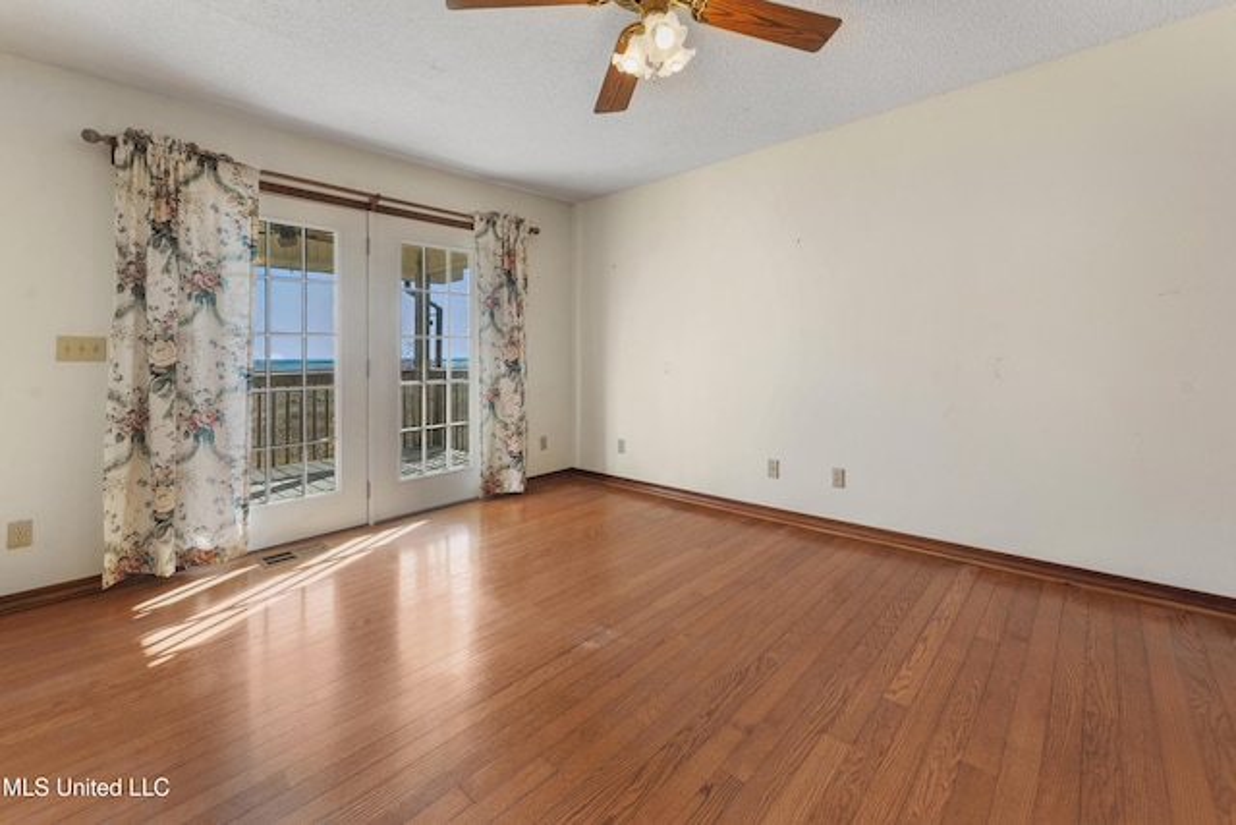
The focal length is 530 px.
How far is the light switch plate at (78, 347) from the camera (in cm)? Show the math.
Endpoints: (55, 348), (107, 348)
Physical size ≈ 24.8 cm
Size in the image = 107 - 55 = 52 px
Depth = focal length * physical size / size in the image = 530 * 24.8 / 52 = 252.8 cm
